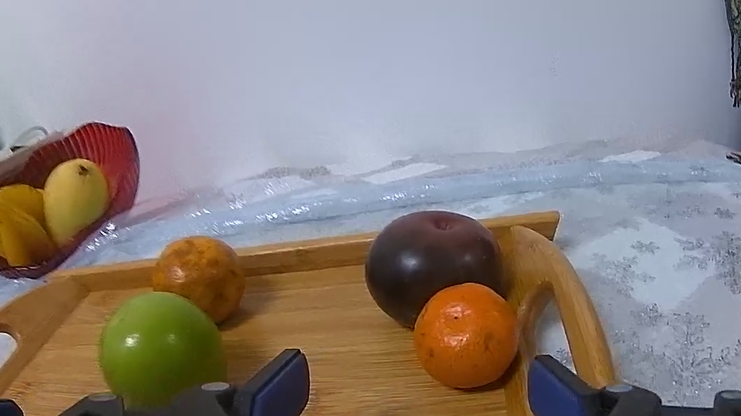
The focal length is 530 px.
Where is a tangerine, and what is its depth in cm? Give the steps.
Location: (467, 332)
Edges: (437, 380), (496, 292)
Size in pixels = √((496 - 437)² + (380 - 292)²) = 106 px
Physical size ≈ 4.1 cm
Depth = focal length × physical size / size in pixels = 530 × 4.1 / 106 = 20.5 cm
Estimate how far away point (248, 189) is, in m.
0.565
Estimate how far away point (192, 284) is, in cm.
25.7
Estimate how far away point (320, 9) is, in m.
0.579
